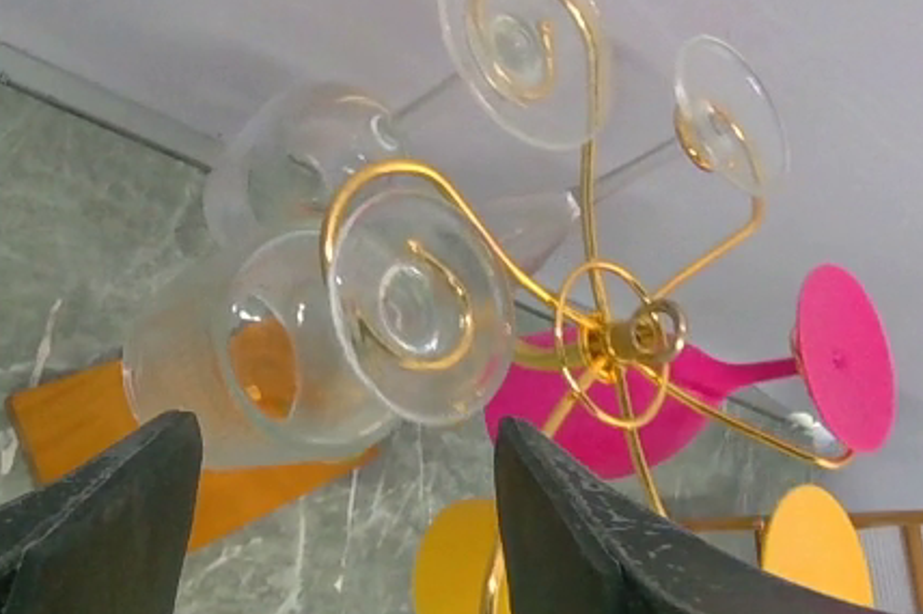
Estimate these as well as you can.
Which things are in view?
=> In view are a gold wire rack, clear stemmed glasses, pink and yellow stemware, an orange-brown wooden-looking piece, a marbled surface and two dark gripper fingers.
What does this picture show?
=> It shows a gold wire rack holding upside-down clear glasses and brightly coloured stemware, seen from a gripper with two dark fingers.
Is the gold scroll at (333, 220) located on the left relative to the gripper in this image? Yes or no?
=> Yes.
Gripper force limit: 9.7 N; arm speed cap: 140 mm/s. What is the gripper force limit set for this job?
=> The gripper force limit is 9.7 N.
depth of the gold scroll at (333, 220)
=> 7.7 inches.
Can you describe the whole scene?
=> A gold metal stand with curled arms holds clear stemmed glasses upside down, along with a bright pink piece and yellow ones. Below is a green-grey marbled surface with an orange-brown wooden-looking piece on it, and a plain pale grey surface lies behind. Two dark gripper fingers reach in from the bottom of the view.
